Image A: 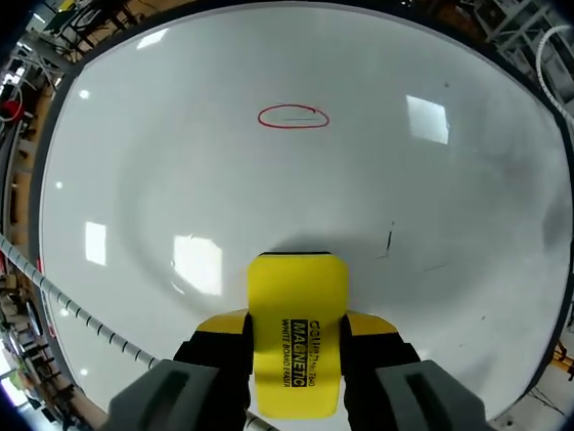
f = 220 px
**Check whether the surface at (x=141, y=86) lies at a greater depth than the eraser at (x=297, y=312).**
yes

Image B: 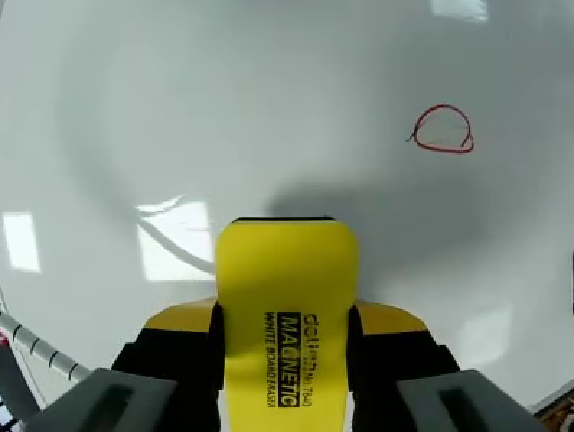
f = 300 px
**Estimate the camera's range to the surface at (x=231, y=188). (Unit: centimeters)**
15.5

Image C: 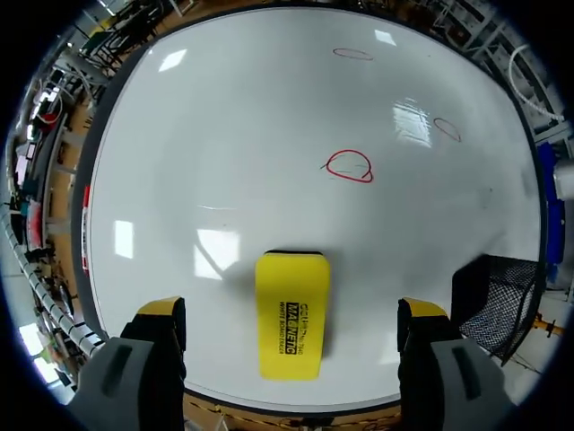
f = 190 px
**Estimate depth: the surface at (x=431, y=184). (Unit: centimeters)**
14.1

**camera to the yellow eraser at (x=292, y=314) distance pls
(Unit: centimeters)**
11.6

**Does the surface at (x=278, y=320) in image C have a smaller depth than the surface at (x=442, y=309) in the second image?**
yes

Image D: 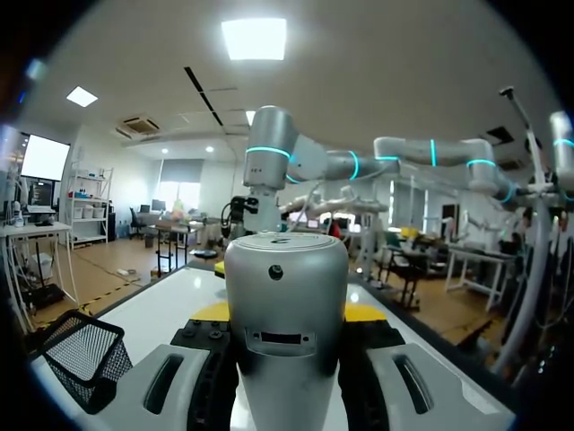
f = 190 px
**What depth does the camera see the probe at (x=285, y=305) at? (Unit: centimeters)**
6.4

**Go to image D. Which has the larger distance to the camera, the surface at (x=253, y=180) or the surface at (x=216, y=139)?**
surface at (x=216, y=139)

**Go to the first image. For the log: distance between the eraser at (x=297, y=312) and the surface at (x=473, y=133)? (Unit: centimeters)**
20.3

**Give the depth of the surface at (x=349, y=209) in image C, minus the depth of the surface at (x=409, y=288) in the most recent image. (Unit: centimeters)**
-220.6

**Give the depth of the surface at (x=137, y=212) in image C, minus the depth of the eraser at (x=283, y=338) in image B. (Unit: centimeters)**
5.8

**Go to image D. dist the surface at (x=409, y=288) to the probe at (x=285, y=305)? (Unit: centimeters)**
306.2

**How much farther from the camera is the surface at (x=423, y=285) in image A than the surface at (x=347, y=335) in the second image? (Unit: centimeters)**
3.1

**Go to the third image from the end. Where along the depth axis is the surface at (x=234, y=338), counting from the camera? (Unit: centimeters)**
9.7

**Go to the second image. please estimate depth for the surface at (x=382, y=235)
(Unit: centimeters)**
15.7

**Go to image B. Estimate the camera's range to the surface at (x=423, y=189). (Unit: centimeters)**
15.3

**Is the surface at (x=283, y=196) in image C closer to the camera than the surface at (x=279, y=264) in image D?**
no

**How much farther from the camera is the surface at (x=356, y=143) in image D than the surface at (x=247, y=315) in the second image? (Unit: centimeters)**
344.2

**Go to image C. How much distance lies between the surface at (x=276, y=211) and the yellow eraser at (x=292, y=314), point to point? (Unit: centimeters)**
7.8

